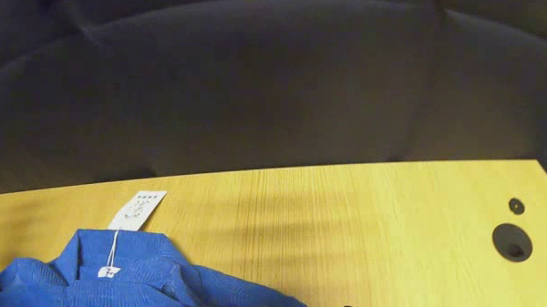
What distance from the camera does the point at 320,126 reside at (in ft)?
1.062

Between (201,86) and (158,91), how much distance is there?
4.9 cm

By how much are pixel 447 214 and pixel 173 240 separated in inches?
11.89

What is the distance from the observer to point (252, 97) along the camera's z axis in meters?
0.298

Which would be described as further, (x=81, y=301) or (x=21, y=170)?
(x=21, y=170)

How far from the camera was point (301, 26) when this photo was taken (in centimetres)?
23.9

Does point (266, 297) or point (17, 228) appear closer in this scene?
point (266, 297)

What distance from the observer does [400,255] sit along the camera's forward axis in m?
0.241

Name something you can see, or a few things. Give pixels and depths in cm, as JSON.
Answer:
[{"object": "white tag", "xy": [137, 209], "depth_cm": 32.5}]

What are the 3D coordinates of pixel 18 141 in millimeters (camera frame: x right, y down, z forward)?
(-390, -48, 326)

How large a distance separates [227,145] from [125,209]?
0.158m

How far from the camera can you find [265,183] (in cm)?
34.7

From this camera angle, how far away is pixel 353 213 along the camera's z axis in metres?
0.293

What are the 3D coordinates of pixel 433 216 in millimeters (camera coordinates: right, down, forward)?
(173, 68, 274)

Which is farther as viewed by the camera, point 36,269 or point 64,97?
point 64,97

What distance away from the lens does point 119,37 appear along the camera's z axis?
0.239m

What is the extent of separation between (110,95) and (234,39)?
15.6 centimetres

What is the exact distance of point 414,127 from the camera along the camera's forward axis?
31.7cm
